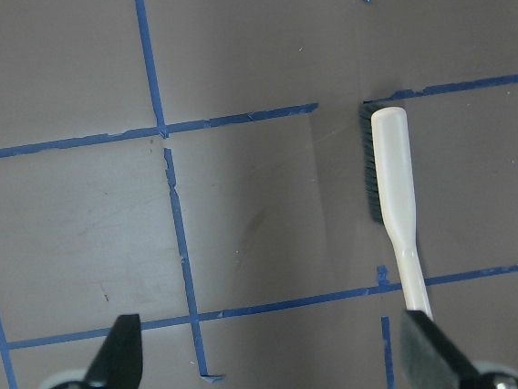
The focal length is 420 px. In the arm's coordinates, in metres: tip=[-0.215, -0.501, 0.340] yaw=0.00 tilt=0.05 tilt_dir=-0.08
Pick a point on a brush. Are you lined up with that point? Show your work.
Brush: pixel (385, 131)
Going straight down, the gripper lands at: (233, 185)
Gap right in the image ≈ 0.164 m
Gap up in the image ≈ 0.062 m
Image right, in the arm's axes = (cos(yaw), sin(yaw)) = (cos(0.00), sin(0.00)) = (1.000, 0.000)
Image up, in the arm's axes = (-sin(yaw), cos(yaw)) = (0.000, 1.000)
Move = gap right × image right + gap up × image up = 0.164 × (1.000, 0.000) + 0.062 × (0.000, 1.000) = (0.164, 0.062) m
New position = tip + move = (-0.215, -0.501) + (0.164, 0.062) = (-0.051, -0.439) m
Length of the move = √(0.164² + 0.062²) = 0.175 m
Lined up (within 0.02 m)? 0.175 ≥ 0.02, so no
